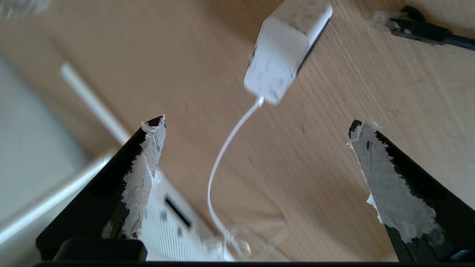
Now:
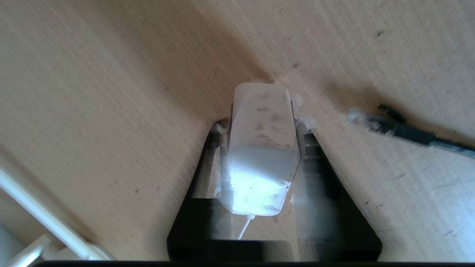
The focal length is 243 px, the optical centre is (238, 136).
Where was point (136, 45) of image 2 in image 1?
out of view
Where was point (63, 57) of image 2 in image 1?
out of view
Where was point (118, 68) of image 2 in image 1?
out of view
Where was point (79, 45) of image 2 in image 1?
out of view
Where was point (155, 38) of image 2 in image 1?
out of view
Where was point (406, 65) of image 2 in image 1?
out of view
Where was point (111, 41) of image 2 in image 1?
out of view
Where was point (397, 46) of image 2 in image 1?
out of view
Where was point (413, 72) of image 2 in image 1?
out of view
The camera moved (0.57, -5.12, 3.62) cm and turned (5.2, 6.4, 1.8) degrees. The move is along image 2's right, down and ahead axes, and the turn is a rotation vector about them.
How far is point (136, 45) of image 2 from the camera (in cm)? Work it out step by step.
Match in image 1: out of view, so can't triangulate
Depth by eye ≈ 15.5 cm
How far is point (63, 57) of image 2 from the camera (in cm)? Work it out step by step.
Match in image 1: out of view, so can't triangulate
Depth by eye ≈ 16.3 cm
